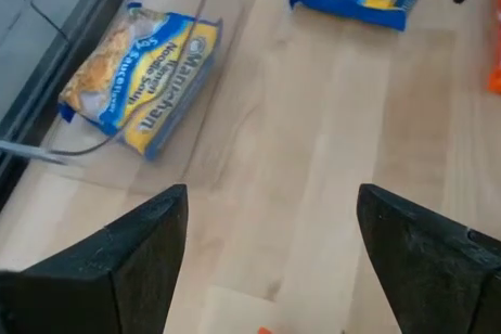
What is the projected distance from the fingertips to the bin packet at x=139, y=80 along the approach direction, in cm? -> Roughly 19.5 centimeters.
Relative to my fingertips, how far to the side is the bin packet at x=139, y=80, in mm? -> Looks like 98 millimeters left.
